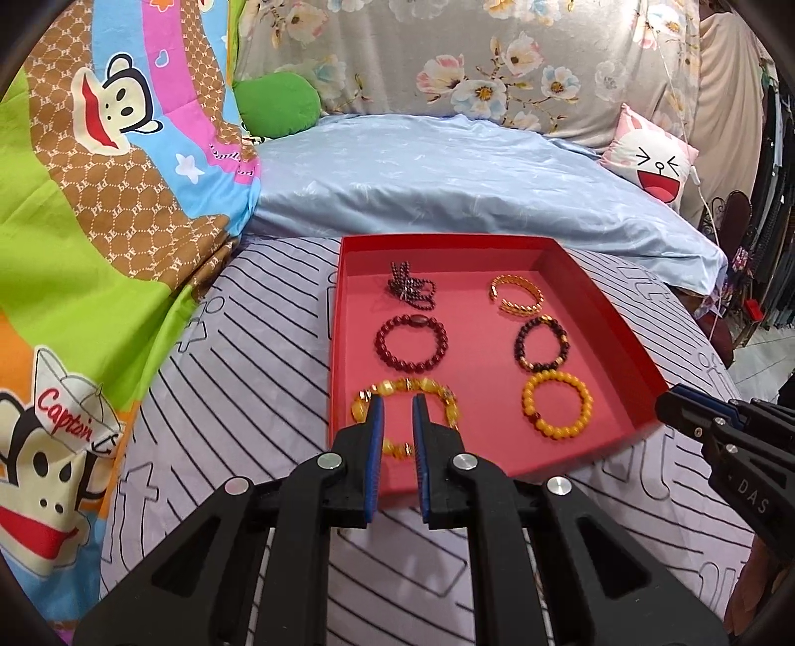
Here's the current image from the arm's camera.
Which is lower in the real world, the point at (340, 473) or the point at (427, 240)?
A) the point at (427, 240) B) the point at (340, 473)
A) the point at (427, 240)
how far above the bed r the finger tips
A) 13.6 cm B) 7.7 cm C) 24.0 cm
B) 7.7 cm
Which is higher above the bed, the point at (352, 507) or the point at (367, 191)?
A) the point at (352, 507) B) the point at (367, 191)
A) the point at (352, 507)
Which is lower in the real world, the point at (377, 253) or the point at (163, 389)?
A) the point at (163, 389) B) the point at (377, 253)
A) the point at (163, 389)
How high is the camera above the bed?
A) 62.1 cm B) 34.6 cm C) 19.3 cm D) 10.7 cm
C) 19.3 cm
